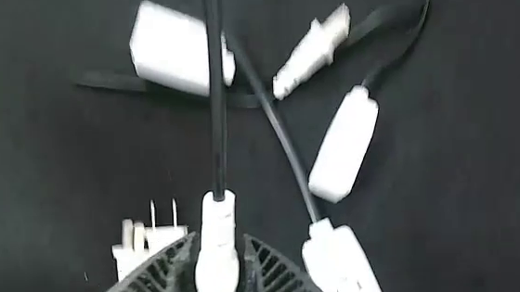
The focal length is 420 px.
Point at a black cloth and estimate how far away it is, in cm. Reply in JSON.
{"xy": [57, 160], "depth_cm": 25.8}
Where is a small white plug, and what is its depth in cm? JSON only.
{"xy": [313, 53], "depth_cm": 24.2}
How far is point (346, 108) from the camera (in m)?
0.23
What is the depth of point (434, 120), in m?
0.25
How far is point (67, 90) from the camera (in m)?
0.26
